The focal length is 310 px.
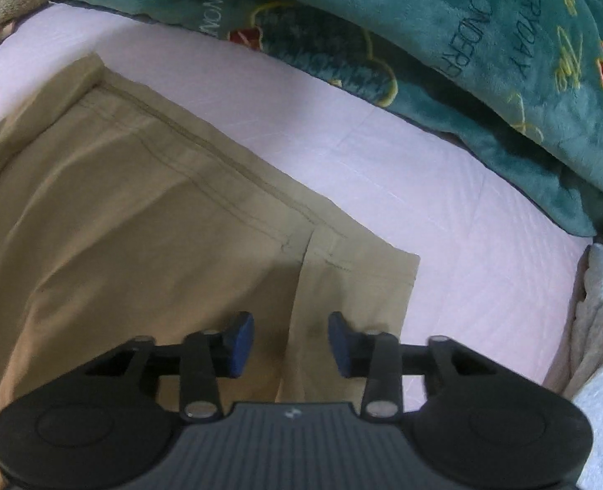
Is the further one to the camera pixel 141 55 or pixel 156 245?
pixel 141 55

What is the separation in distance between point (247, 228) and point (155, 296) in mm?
62

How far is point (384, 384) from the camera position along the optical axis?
63mm

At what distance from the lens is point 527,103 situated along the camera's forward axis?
0.20m

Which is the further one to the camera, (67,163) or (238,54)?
(238,54)

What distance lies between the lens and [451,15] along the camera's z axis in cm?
17.2

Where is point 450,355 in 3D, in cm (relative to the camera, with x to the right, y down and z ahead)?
(4.4, 3.2, 7.8)

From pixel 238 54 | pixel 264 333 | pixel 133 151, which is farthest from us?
pixel 238 54

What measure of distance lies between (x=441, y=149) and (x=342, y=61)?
0.13 m

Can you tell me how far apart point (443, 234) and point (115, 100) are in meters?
0.28

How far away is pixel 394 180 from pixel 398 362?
19.1 centimetres

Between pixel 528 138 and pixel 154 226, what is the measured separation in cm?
34.8

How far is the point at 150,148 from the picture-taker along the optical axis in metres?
0.17

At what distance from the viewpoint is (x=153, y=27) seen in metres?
0.25

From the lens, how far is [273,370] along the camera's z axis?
140mm

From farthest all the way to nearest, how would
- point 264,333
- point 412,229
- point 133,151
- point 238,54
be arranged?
point 238,54, point 412,229, point 133,151, point 264,333

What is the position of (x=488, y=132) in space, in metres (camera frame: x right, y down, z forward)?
(0.194, -0.114, 0.260)

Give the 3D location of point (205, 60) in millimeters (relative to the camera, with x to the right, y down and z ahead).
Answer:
(-89, -175, 245)

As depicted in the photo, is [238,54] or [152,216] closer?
[152,216]

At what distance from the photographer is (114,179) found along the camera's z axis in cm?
15.7

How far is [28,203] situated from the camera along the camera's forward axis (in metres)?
0.13

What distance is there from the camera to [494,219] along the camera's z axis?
261 millimetres

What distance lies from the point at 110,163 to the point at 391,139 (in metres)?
0.23
